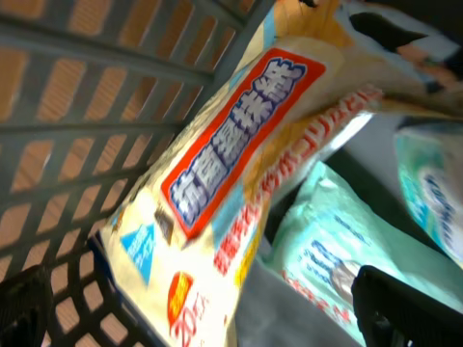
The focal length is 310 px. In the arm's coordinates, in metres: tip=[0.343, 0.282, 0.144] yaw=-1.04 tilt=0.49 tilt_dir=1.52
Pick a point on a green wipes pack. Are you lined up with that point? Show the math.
Green wipes pack: at (335, 237)
Spot straight below the gripper: (232, 242)
Gap right in the image ≈ 0.039 m
Gap up in the image ≈ -0.012 m
Image right, in the arm's axes = (cos(yaw), sin(yaw)) = (cos(-1.04), sin(-1.04)) = (0.506, -0.862)
Image up, in the arm's axes = (-sin(yaw), cos(yaw)) = (0.862, 0.506)
Move = gap right × image right + gap up × image up = 0.039 × (0.506, -0.862) + (-0.012) × (0.862, 0.506) = (0.009, -0.040) m
New position = tip + move = (0.343, 0.282) + (0.009, -0.040) = (0.352, 0.242) m
Distance to move = √(0.009² + (-0.040)²) = 0.041 m
Lined up (within 0.02 m)? 0.041 ≥ 0.02, so no
